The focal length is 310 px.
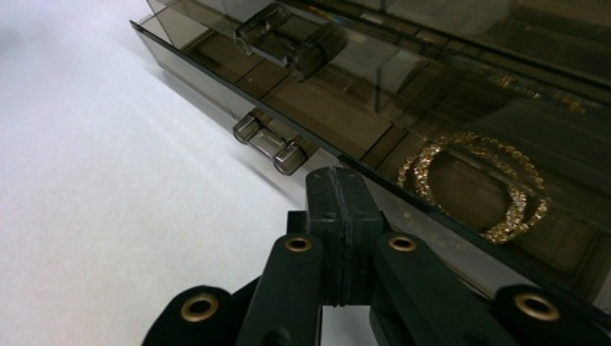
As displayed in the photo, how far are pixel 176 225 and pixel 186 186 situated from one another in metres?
0.019

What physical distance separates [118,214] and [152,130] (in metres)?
0.049

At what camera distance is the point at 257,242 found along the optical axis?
0.125 meters

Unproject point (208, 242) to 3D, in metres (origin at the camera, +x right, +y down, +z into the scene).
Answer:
(-0.040, 0.029, 0.128)

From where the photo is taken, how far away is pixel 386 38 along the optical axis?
2.95 inches

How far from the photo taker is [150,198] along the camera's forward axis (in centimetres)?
14.5

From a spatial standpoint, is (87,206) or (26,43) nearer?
(87,206)

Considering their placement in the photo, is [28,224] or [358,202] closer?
[358,202]

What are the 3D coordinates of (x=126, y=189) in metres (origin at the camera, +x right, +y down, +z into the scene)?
(-0.086, 0.008, 0.151)

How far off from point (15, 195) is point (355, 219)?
185 millimetres

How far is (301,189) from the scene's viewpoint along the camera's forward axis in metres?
0.131

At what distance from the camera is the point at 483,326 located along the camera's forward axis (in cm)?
4.7

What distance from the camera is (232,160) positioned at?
14.9 centimetres

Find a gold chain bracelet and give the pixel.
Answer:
[471,185]

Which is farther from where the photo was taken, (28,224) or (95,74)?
(95,74)

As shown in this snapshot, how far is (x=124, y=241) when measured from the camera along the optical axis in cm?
13.5

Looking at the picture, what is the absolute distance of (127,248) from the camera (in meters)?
0.133

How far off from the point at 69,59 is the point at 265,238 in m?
0.213
